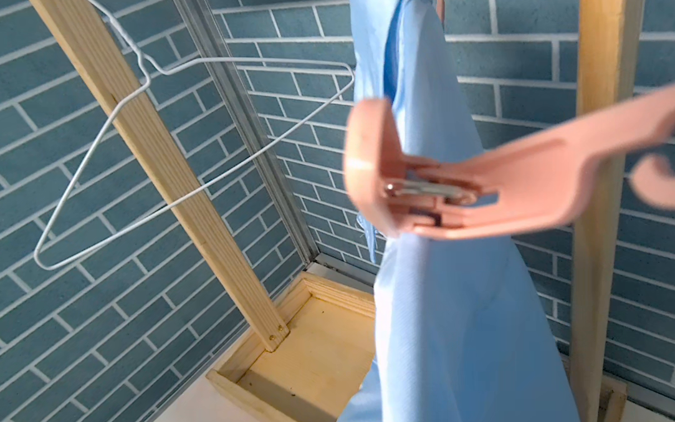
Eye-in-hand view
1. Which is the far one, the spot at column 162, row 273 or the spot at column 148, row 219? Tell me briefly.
That would be the spot at column 162, row 273.
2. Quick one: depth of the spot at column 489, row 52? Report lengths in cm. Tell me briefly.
Around 41.6 centimeters.
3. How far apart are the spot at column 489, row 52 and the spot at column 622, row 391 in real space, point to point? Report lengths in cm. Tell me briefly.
~39.7 centimeters
